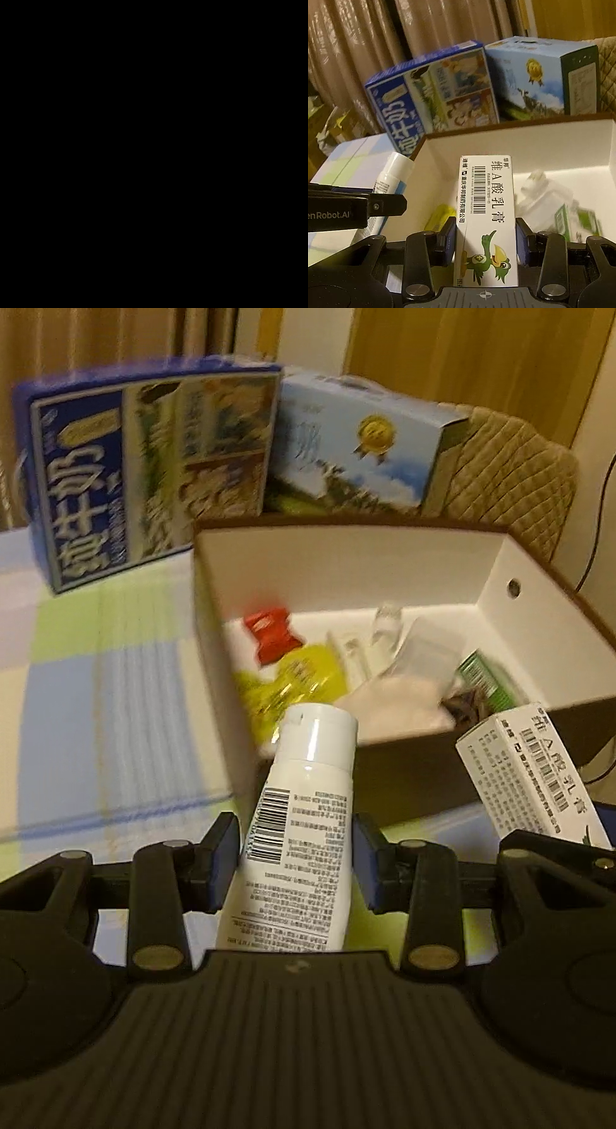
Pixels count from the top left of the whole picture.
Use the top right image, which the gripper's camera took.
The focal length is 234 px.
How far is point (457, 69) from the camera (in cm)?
48.6
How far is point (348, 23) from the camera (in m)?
1.230
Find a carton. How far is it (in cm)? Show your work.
Pixel: (486, 219)
Opposite edges: (456, 221), (515, 221)
Size in the image = 515 − 456 = 59 px
Actual size ≈ 3.4 cm
Distance = focal length × actual size / size in the image = 234 × 3.4 / 59 = 13.5 cm
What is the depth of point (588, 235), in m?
0.277
